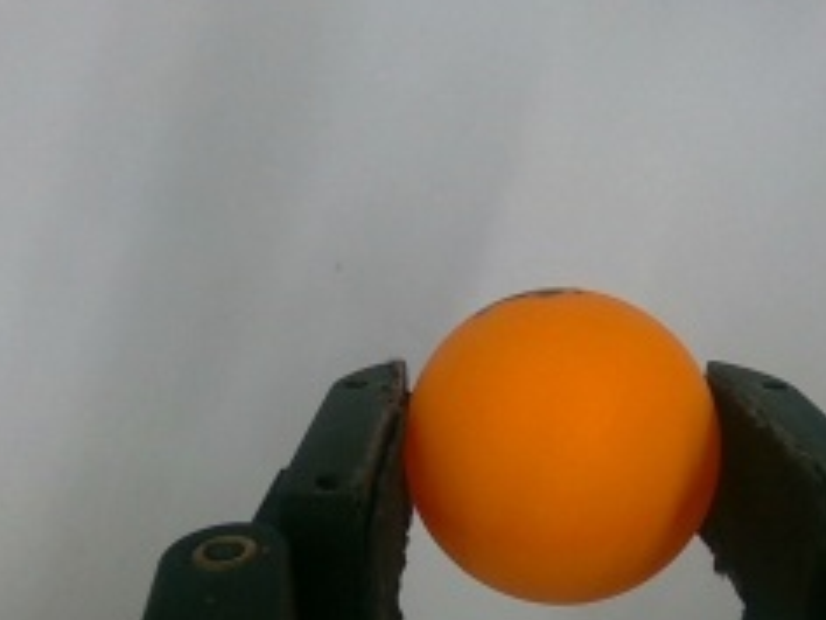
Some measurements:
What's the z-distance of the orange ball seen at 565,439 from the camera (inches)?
3.0 in
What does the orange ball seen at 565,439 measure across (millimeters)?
35 mm
